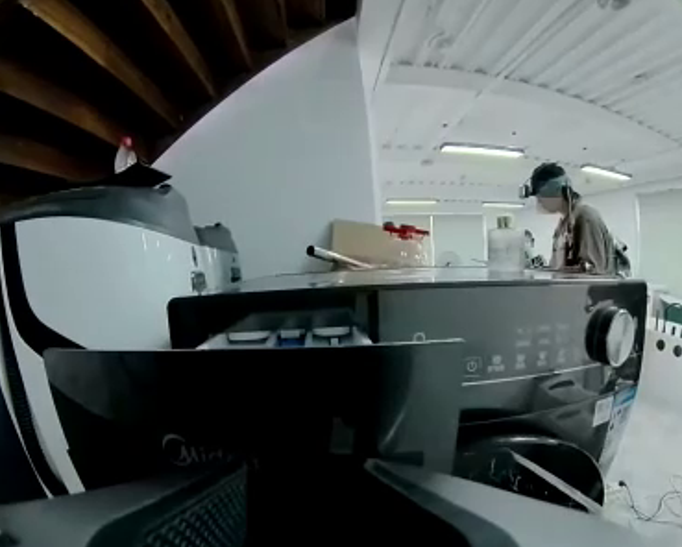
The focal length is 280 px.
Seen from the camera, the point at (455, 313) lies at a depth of 0.23 meters.
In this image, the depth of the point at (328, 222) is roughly 1.69 meters.
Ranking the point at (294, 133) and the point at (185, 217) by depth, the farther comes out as the point at (294, 133).
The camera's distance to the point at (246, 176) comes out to 1.59 meters.
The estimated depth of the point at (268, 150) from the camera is 1.60 meters.
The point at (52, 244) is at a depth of 0.32 meters.
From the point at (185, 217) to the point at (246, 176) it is 1.09 meters.
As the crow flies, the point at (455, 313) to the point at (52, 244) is 0.57 meters.
